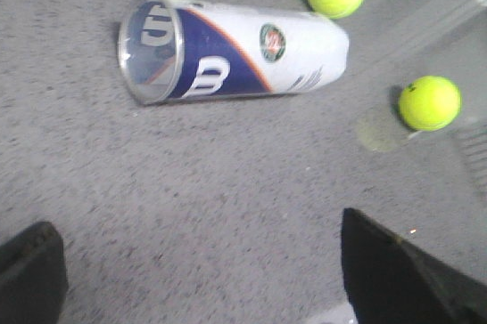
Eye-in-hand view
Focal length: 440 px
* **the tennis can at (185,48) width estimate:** 67 mm
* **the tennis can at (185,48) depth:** 280 mm
